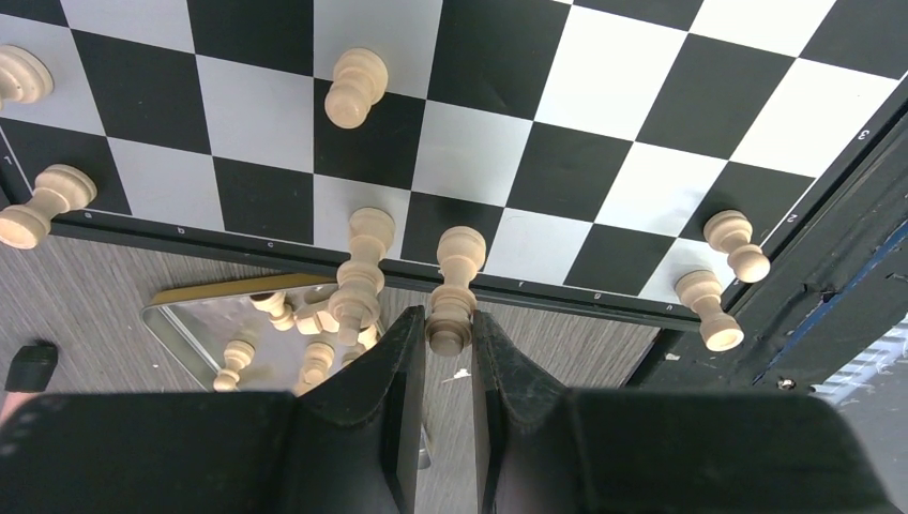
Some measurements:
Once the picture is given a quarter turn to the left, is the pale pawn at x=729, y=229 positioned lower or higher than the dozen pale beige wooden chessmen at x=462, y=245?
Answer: higher
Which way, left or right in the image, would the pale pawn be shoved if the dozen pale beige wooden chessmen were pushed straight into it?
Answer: right
